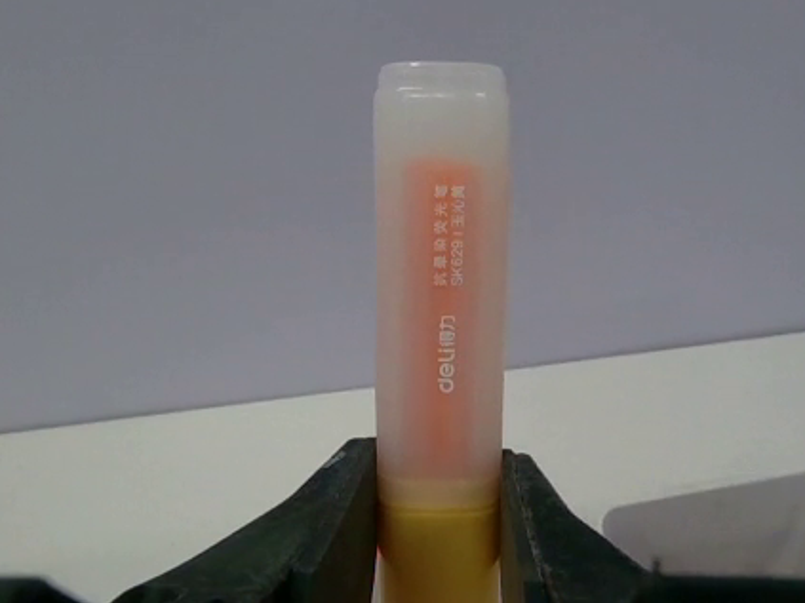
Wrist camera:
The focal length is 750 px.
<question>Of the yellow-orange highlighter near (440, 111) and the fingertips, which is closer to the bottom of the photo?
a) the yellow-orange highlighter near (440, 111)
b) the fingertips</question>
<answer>b</answer>
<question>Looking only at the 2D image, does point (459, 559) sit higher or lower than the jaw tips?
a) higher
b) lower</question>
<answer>b</answer>
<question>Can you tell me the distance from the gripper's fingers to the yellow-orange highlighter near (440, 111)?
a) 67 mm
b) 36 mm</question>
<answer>a</answer>
